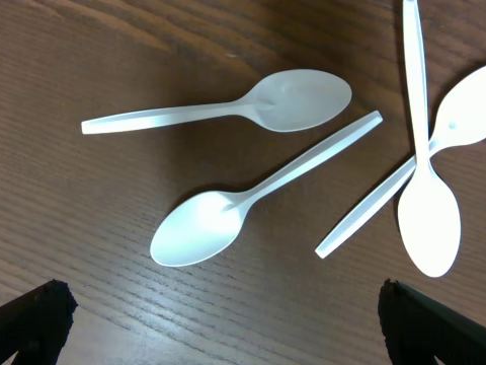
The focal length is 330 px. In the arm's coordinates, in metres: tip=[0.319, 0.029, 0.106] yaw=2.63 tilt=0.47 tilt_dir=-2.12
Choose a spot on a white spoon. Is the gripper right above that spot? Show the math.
White spoon: pixel (484, 99)
Going straight down, the gripper lands at: (216, 240)
Error right in the picture: about 0.165 m
Error up in the picture: about 0.088 m
Picture right, in the arm's axes = (cos(yaw), sin(yaw)) = (cos(2.63), sin(2.63)) = (-0.872, 0.490)
Picture up, in the arm's axes = (-sin(yaw), cos(yaw)) = (-0.490, -0.872)
Move = error right * picture right + error up * picture up = 0.165 * (-0.872, 0.490) + 0.088 * (-0.490, -0.872) = (-0.187, 0.004) m
Target = tip + move = (0.319, 0.029) + (-0.187, 0.004) = (0.132, 0.033) m
Length of the move = sqrt((-0.187)^2 + 0.004^2) = 0.187 m
Lined up (within 0.02 m)? 0.187 >= 0.02, so no
